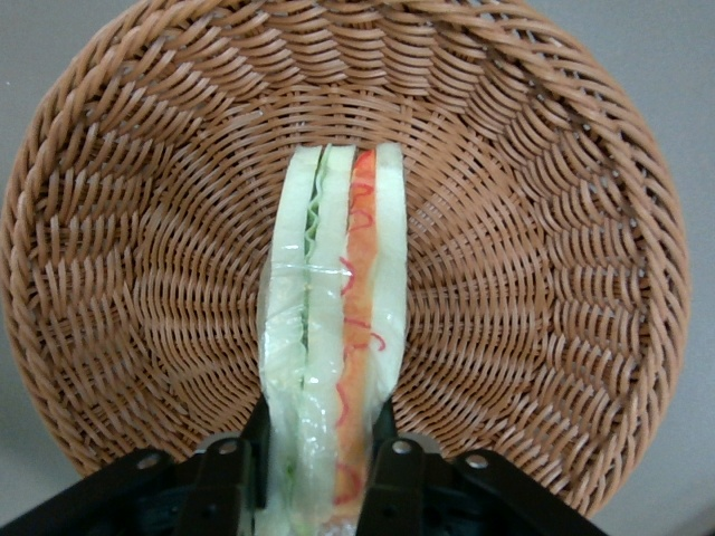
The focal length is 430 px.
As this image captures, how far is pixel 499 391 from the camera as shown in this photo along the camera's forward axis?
228mm

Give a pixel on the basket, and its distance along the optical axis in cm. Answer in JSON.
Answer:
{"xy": [536, 223], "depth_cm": 20.8}

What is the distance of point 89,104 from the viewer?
170 mm

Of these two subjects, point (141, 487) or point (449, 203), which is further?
point (449, 203)

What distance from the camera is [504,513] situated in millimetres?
92

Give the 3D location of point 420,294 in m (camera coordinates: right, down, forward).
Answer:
(0.030, 0.010, 0.219)

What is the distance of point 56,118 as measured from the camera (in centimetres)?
16.7

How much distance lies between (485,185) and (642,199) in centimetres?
6.7

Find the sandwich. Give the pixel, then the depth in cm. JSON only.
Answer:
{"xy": [332, 336], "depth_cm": 13.7}

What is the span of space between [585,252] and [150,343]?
0.23 metres

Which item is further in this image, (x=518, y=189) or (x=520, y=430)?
(x=520, y=430)

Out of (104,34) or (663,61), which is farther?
(663,61)

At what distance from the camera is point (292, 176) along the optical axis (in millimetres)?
167

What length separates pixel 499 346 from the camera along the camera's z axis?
22.0 centimetres

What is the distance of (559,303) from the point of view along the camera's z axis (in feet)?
0.70

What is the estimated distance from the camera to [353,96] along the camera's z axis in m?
0.20

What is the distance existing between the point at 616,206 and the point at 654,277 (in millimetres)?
30

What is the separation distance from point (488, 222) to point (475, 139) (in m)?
0.04

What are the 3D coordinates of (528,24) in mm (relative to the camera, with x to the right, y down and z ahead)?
(57, -85, 146)
